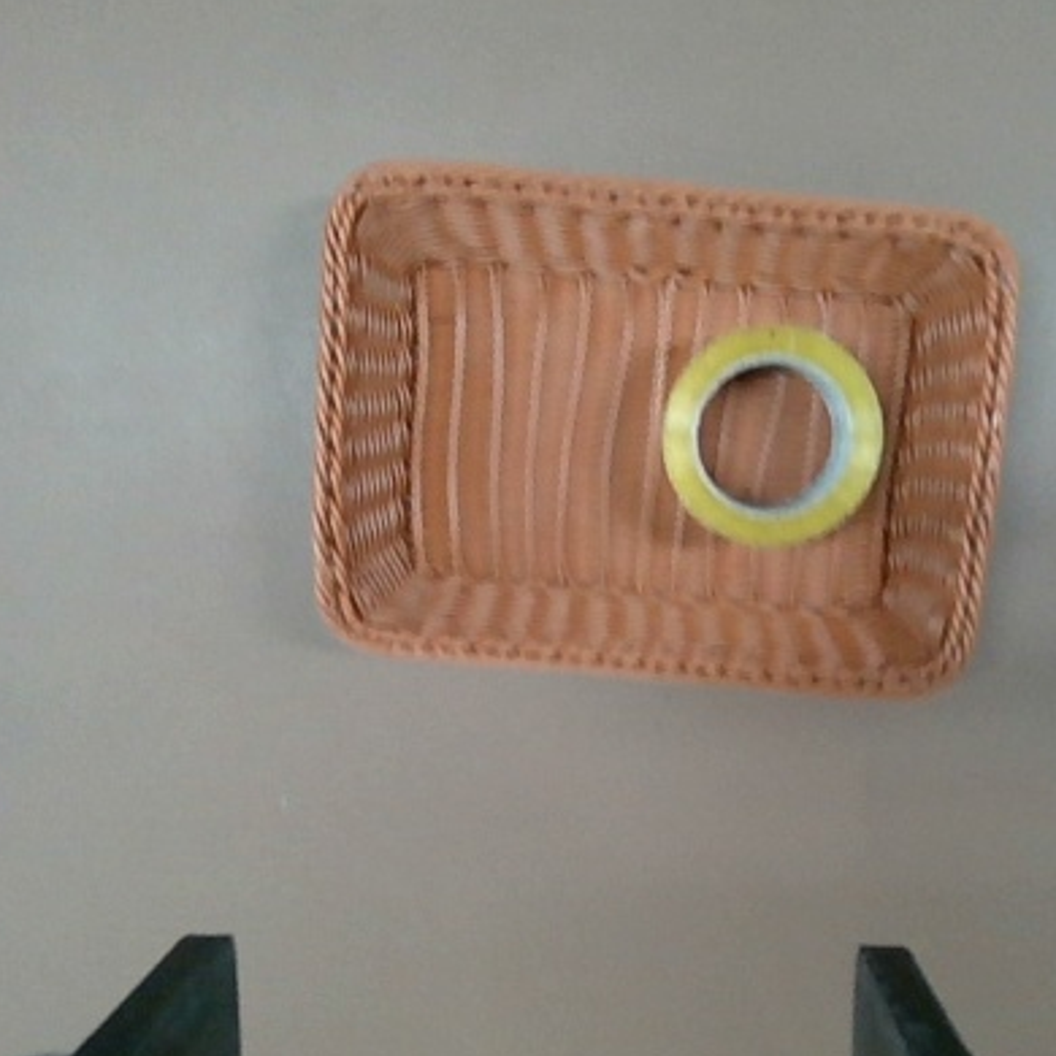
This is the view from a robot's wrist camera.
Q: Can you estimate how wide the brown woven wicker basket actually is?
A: 241mm
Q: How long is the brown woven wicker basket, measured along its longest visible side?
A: 343mm
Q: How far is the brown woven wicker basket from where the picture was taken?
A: 573mm
